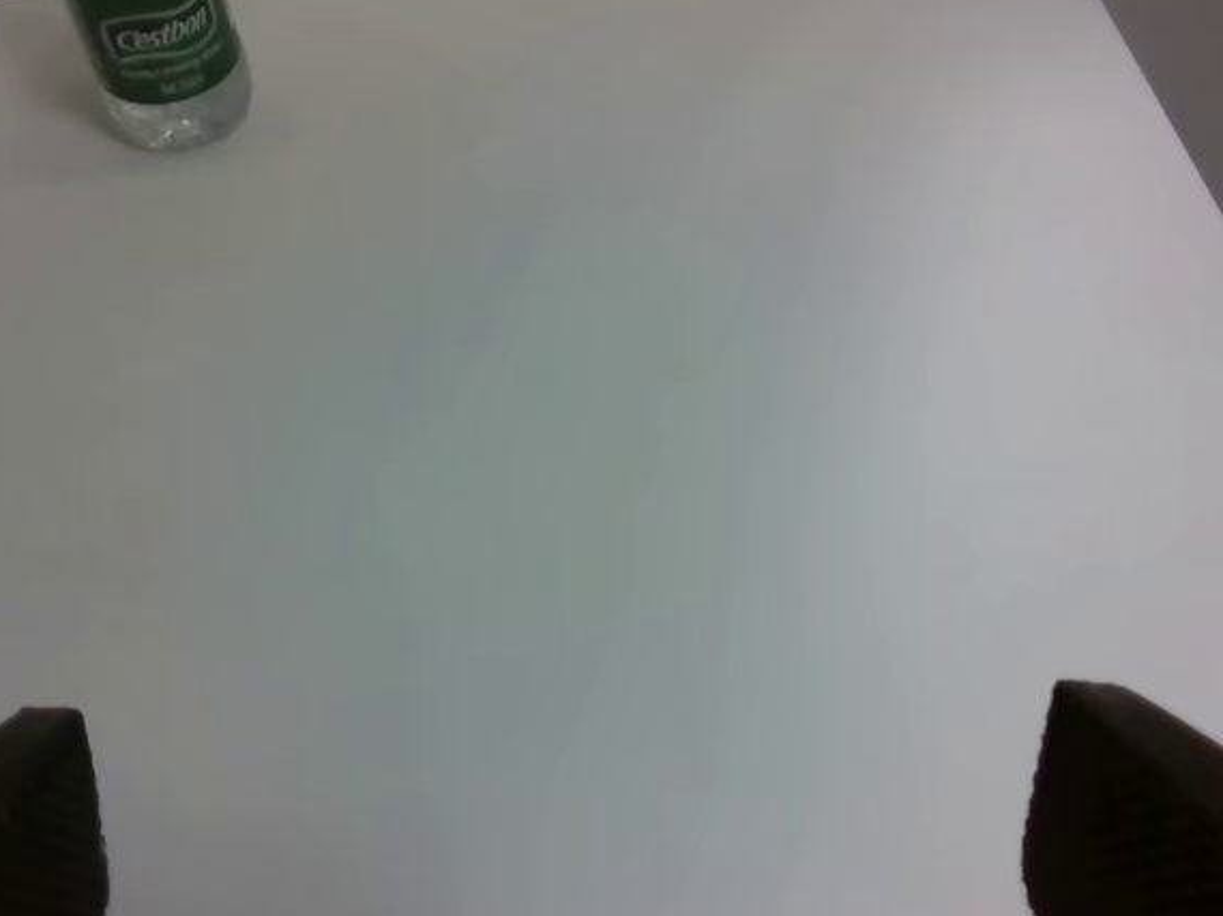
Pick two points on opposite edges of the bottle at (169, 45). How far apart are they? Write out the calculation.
Real span ≈ 5.0 cm
Edge pixels: (95, 73), (232, 23)
Span in pixels = √((232 - 95)² + (73 - 23)²) = 146 px
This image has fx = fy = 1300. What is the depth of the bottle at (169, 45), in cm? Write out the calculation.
Distance = focal length · real span / span in pixels = 1300 · 5.0 / 146 = 44.5 cm
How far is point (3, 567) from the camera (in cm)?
38.5
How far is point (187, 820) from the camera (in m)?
0.336
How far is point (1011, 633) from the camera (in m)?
0.362
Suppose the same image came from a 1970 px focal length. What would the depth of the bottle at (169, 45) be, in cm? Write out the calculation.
Distance = focal length · real span / span in pixels = 1970 · 5.0 / 146 = 67.5 cm
